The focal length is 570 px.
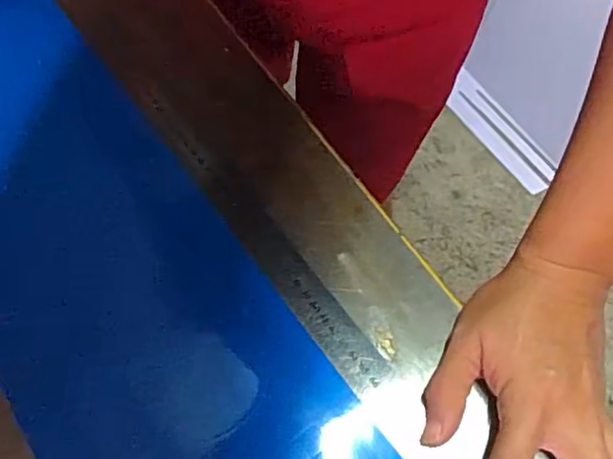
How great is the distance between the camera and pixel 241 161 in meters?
0.423

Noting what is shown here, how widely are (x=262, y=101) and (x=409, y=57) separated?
156mm

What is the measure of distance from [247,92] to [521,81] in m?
1.012

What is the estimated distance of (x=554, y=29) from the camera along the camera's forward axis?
1311mm

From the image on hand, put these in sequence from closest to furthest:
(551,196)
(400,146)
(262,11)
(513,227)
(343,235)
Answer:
(551,196) < (343,235) < (262,11) < (400,146) < (513,227)

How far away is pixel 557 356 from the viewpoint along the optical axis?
1.022 feet

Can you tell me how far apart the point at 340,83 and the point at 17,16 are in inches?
12.05

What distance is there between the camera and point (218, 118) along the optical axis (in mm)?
439

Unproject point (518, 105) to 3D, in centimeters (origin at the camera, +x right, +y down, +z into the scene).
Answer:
(45.3, -25.9, 131.1)

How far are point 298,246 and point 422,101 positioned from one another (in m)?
0.260

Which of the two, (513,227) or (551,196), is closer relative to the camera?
(551,196)

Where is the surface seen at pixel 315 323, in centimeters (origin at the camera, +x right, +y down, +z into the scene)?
(0.5, 6.0, 35.5)

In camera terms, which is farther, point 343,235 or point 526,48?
point 526,48

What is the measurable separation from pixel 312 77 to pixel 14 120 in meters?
0.266

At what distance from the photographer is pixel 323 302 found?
0.362 metres

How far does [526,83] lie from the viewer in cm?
130.7

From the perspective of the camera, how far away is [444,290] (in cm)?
37.0

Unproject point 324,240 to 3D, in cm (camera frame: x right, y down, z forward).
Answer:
(1.1, 0.8, 39.1)

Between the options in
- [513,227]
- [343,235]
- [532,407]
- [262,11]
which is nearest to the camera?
[532,407]

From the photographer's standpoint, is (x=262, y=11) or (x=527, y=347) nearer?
(x=527, y=347)

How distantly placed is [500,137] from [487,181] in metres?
0.100

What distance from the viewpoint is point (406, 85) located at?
555 mm

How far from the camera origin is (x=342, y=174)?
1.369ft
